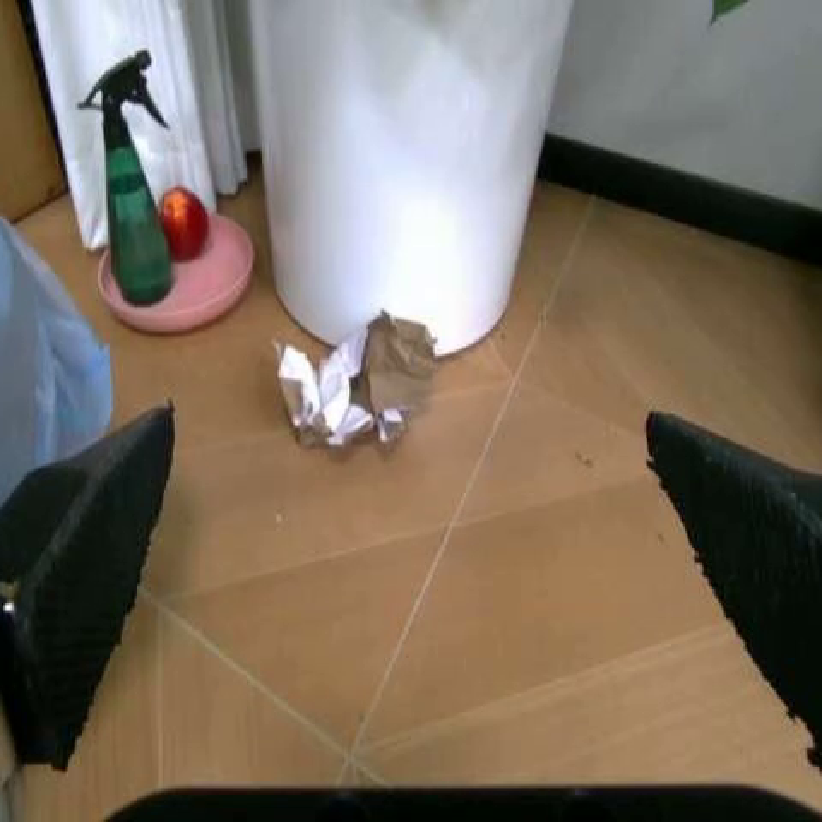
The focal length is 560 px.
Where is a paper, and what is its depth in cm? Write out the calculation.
Pixel: (374, 381)
Edges: (287, 407), (433, 362)
Apparent span = sqrt((433 - 287)^2 + (407 - 362)^2) = 153 px
True span: about 16.4 cm
Distance = focal length * true span / apparent span = 560 * 16.4 / 153 = 60.0 cm
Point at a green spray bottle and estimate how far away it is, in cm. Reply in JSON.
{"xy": [137, 240], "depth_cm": 72.8}
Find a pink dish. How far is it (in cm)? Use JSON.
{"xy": [209, 283], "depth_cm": 79.3}
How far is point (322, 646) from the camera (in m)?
0.492
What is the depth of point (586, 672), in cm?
47.6
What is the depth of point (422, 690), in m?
0.469
